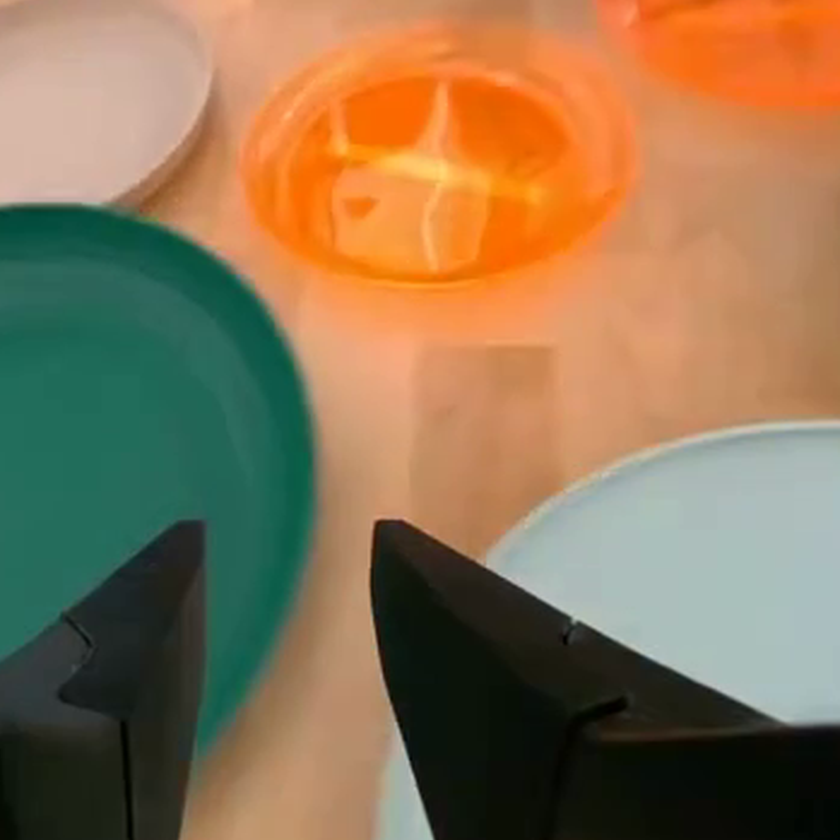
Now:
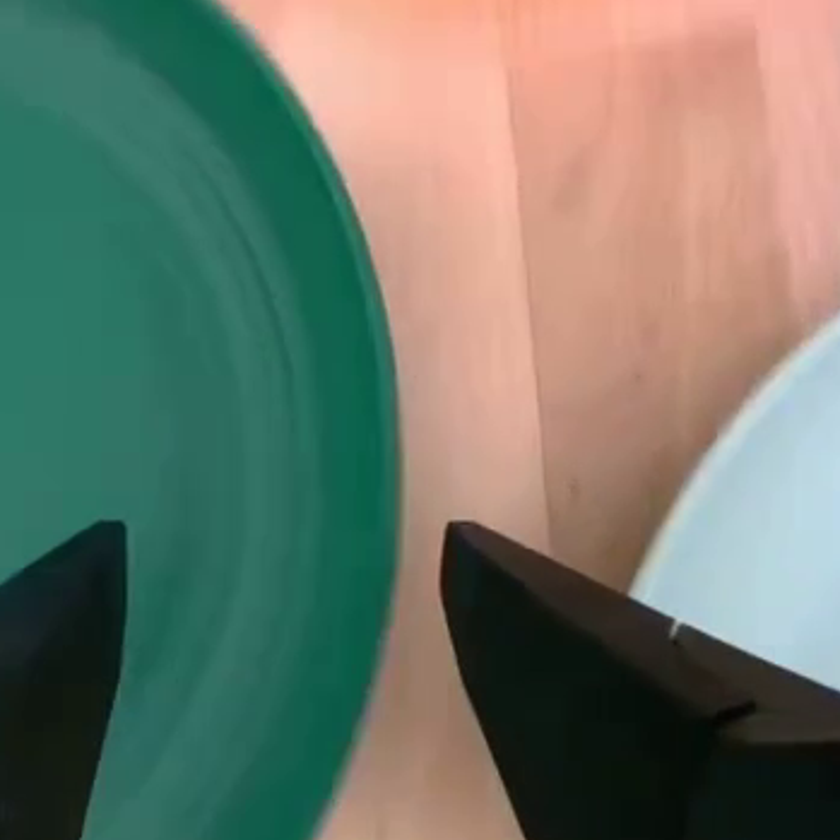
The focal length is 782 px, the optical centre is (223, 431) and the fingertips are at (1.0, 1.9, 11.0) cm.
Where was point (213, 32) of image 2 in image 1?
[247, 304]
